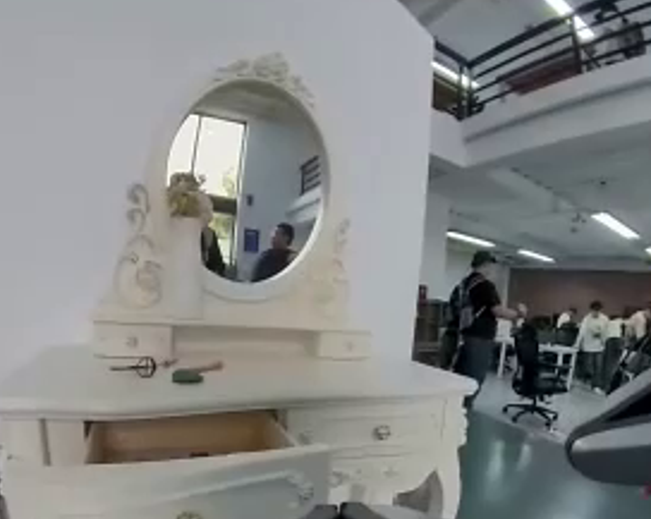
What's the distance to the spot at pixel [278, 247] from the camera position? approximately 107.3 cm
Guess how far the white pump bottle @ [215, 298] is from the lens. not in view
